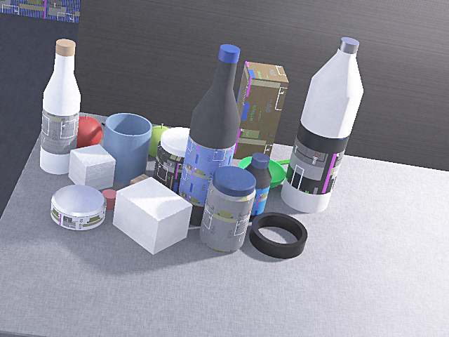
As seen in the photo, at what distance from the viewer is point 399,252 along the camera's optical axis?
1.205 meters

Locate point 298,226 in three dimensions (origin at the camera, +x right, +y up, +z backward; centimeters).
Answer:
(12.4, -9.7, -117.6)

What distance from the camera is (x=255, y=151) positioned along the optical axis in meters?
1.364

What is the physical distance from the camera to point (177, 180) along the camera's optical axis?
119.6 cm

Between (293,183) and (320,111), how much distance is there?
0.150 meters

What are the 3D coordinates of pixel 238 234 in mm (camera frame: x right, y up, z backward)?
(22, -104, -1101)

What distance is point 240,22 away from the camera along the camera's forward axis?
167.3cm

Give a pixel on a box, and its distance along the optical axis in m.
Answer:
[151, 215], 1.055 m

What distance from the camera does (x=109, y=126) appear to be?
1.233 metres

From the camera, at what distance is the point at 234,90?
1765mm

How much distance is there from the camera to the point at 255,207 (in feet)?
3.887

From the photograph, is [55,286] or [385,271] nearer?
[55,286]

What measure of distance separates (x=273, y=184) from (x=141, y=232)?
0.968ft

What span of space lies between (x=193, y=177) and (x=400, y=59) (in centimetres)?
81.9

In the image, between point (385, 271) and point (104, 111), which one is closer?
point (385, 271)

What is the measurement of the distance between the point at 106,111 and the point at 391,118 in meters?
0.729

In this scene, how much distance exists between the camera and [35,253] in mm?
1033
